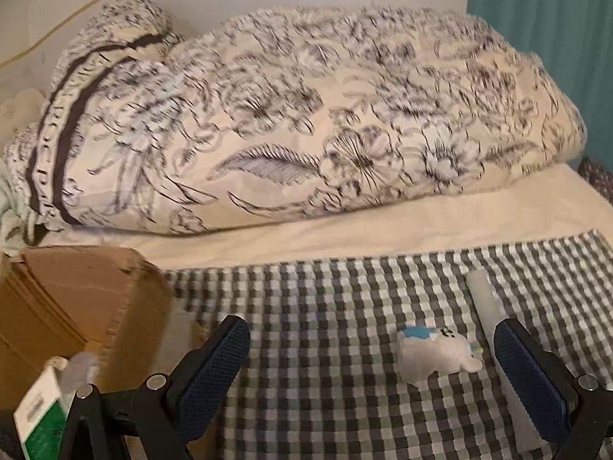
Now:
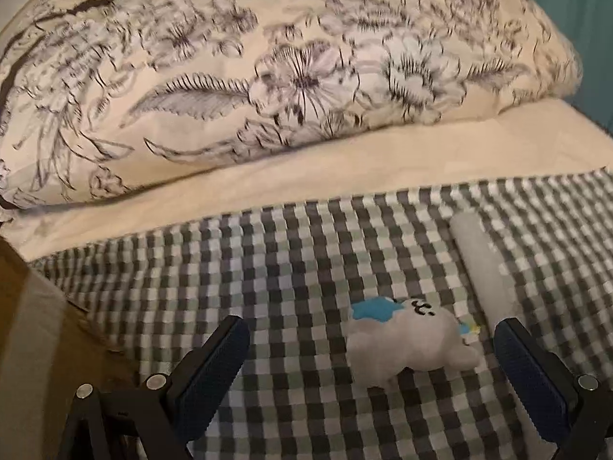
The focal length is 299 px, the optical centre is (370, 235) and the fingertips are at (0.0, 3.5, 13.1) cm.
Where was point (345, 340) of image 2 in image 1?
[393, 355]
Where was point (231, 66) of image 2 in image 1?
[304, 142]
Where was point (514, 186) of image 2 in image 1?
[515, 249]
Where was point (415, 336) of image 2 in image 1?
[444, 349]
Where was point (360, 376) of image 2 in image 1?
[406, 376]
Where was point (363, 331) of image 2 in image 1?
[412, 345]
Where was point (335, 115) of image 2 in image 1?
[384, 190]
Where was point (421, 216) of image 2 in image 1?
[446, 272]
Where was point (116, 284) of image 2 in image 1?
[201, 307]
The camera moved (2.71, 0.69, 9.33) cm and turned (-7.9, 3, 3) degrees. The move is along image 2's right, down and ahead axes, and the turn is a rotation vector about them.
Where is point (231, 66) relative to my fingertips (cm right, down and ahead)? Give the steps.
In image 1: (304, 142)
Lens distortion: too large to triangulate
Depth ≈ 22.6 cm
Right of the camera ≈ -13.2 cm
Down from the camera ≈ -15.9 cm
From the fingertips = (right, down, depth) - fingertips = (-13.2, -15.9, 22.6) - (0.0, 3.5, 13.1) = (-13.2, -19.4, 9.5) cm
Between the fingers? no
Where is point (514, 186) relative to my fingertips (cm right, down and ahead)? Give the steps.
In image 1: (515, 249)
Lens distortion: too large to triangulate
Depth ≈ 25.2 cm
Right of the camera ≈ 13.4 cm
Down from the camera ≈ -4.6 cm
From the fingertips = (right, down, depth) - fingertips = (13.4, -4.6, 25.2) - (0.0, 3.5, 13.1) = (13.4, -8.1, 12.1) cm
Between the fingers? no
